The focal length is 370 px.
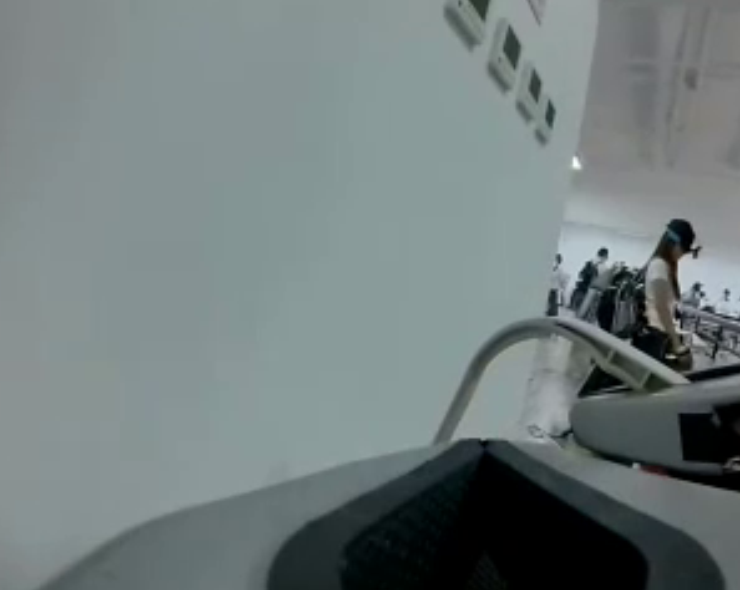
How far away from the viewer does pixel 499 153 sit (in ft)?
1.87

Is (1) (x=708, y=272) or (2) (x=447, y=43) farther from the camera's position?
(1) (x=708, y=272)

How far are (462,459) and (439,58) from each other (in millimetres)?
435

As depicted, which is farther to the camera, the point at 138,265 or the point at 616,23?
the point at 616,23

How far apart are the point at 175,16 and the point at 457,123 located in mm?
356

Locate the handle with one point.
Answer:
(531, 324)

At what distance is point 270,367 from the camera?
322 millimetres

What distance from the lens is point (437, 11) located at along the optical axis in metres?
0.36

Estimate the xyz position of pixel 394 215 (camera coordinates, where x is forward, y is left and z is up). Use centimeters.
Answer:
(40.2, -2.5, 8.6)

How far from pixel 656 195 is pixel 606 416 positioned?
18.937ft

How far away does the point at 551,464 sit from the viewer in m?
0.09

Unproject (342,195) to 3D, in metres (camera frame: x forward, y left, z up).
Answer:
(0.339, 0.027, 0.089)

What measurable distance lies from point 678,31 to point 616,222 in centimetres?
300.9

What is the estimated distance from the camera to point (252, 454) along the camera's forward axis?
1.063 ft

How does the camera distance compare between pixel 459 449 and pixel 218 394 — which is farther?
pixel 218 394

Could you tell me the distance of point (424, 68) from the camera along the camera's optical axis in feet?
1.22

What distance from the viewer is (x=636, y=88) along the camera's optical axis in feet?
9.84

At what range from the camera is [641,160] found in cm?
415.7
